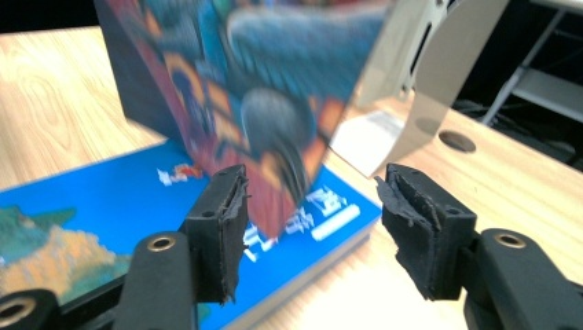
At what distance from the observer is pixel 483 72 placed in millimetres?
1633

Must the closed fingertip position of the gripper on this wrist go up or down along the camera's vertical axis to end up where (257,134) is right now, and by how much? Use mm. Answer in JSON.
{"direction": "up", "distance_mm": 28}

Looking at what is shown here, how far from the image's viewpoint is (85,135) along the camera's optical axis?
0.993ft

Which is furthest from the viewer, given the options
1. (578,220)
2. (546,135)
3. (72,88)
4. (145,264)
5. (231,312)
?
(546,135)

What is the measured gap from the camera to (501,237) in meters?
0.064

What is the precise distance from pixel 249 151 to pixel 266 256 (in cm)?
6.8

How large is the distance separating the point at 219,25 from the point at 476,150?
363mm

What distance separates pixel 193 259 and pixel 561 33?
79.03 inches

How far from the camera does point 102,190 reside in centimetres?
21.4

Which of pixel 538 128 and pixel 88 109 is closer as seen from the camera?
pixel 88 109

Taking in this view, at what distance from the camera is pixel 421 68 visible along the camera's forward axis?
0.786ft

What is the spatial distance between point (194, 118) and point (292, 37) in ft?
0.349

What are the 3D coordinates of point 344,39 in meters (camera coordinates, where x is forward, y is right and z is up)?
(0.135, 0.025, 0.058)

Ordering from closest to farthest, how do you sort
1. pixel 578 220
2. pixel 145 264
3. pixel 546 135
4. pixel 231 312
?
pixel 145 264 → pixel 231 312 → pixel 578 220 → pixel 546 135

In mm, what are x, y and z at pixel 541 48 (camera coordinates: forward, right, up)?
(1468, 1243, 581)

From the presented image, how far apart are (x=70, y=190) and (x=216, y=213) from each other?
0.196 meters

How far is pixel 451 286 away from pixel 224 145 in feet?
0.552

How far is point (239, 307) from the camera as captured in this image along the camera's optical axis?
0.528 ft

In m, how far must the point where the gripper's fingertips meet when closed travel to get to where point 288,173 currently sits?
0.072

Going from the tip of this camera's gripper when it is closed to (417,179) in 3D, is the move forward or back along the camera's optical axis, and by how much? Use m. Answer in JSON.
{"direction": "back", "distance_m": 0.024}

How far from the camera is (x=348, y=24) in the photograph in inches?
5.19

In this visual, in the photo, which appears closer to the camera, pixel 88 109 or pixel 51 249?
pixel 51 249

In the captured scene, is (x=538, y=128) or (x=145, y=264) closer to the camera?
(x=145, y=264)

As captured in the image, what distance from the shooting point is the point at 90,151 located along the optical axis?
286mm

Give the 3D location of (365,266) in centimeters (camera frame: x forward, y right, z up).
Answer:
(23.4, 5.9, -7.9)

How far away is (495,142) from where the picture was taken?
411mm

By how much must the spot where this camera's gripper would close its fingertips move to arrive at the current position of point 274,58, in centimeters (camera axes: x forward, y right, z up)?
(4.5, -1.7, 6.5)
